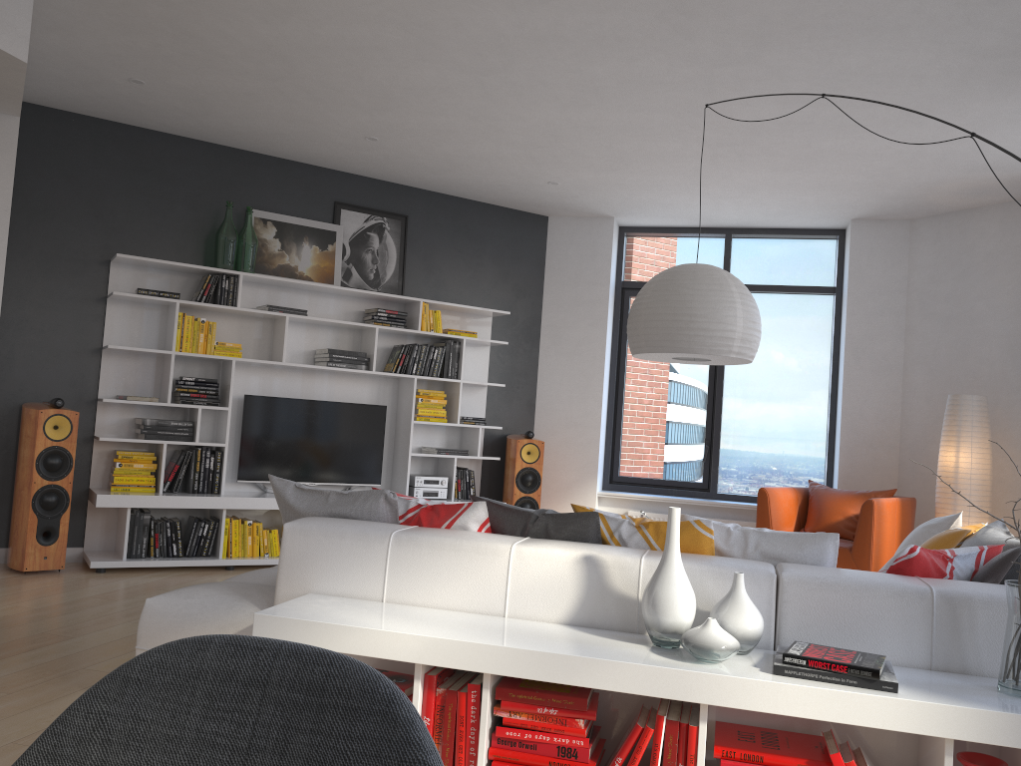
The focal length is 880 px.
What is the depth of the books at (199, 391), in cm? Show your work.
Edge pixels: (173, 391), (219, 393)
Actual size ≈ 31.9 cm
Size in the image = √((219 - 173)² + (393 - 391)²) = 46 px
Distance = focal length · actual size / size in the image = 880 · 31.9 / 46 = 610.3 cm
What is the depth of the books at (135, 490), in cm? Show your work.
Edge pixels: (110, 489), (155, 490)
Actual size ≈ 30.3 cm
Size in the image = √((155 - 110)² + (490 - 489)²) = 45 px
Distance = focal length · actual size / size in the image = 880 · 30.3 / 45 = 592.5 cm
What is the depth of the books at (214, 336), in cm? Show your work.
Edge pixels: (214, 322), (212, 354)
Actual size ≈ 22.8 cm
Size in the image = √((214 - 212)² + (354 - 322)²) = 32 px
Distance = focal length · actual size / size in the image = 880 · 22.8 / 32 = 627.0 cm
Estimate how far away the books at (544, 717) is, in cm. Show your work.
Edge pixels: (494, 712), (588, 724)
Actual size ≈ 27.5 cm
Size in the image = √((588 - 494)² + (724 - 712)²) = 95 px
Distance = focal length · actual size / size in the image = 880 · 27.5 / 95 = 254.7 cm
